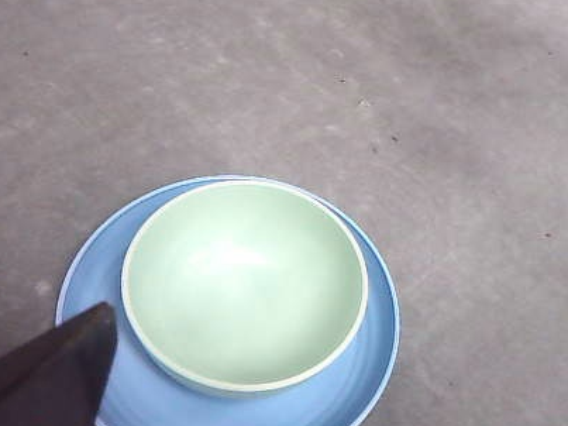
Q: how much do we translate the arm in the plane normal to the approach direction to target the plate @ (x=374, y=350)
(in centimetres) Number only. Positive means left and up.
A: (-1.0, -16.7)
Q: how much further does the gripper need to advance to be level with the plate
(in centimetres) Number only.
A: 21.3
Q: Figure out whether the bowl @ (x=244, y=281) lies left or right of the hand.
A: left
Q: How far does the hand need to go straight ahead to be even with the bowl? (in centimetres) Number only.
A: 25.6
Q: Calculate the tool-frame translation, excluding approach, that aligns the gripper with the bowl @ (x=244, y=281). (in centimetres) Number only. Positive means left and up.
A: (7.3, -14.5)
